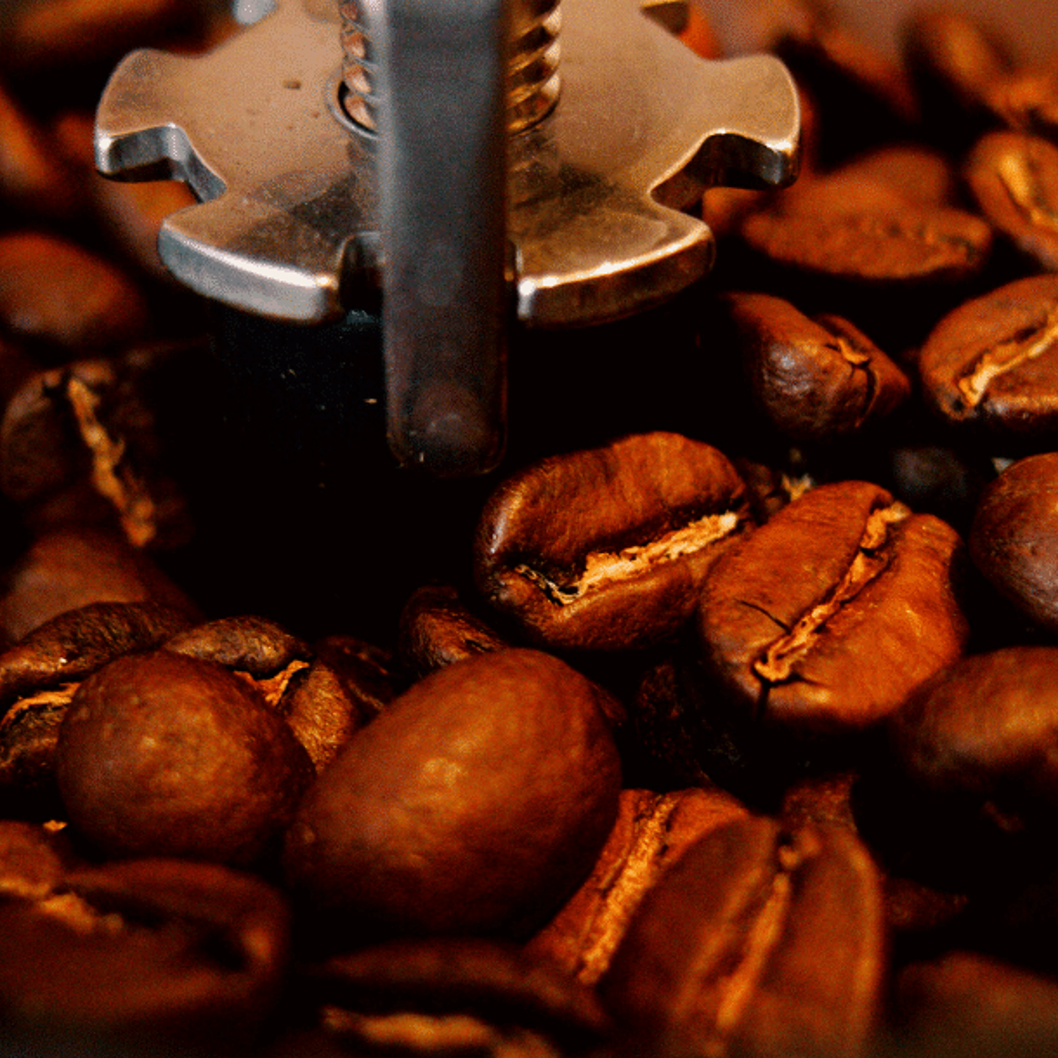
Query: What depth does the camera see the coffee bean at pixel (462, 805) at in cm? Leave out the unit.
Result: 5.7
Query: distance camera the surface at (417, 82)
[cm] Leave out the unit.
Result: 5.7
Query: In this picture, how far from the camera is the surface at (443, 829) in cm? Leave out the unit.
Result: 5.6
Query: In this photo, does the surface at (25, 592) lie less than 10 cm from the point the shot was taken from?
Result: Yes.
